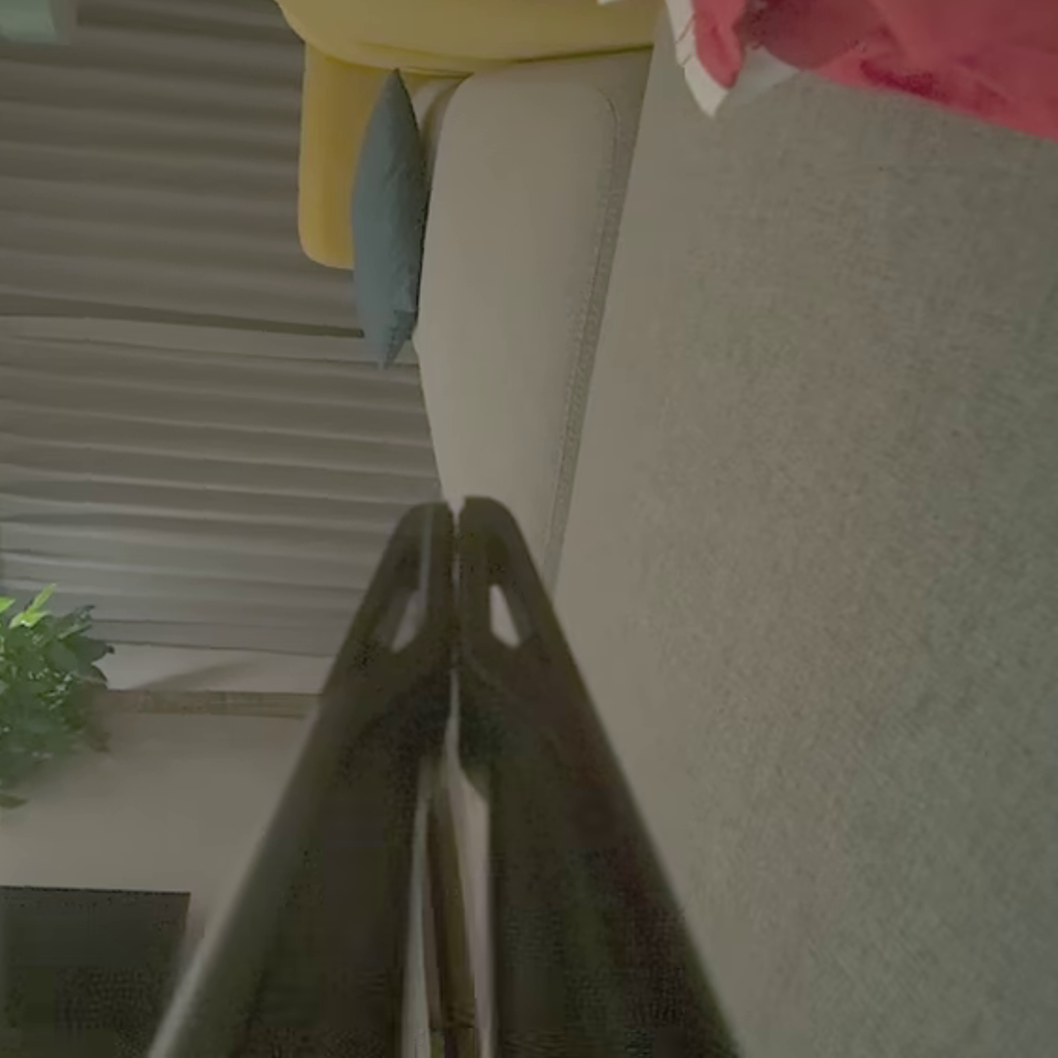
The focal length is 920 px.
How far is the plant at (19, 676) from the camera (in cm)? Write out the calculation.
Real size: about 76.0 cm
Edges: (7, 807), (27, 605)
Size in pixels = sqrt((27 - 7)^2 + (807 - 605)^2) = 203 px
Distance from the camera = focal length * real size / size in pixels = 920 * 76.0 / 203 = 344.4 cm
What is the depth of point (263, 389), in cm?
404.1
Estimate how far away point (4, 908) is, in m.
2.935
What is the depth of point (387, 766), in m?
0.071
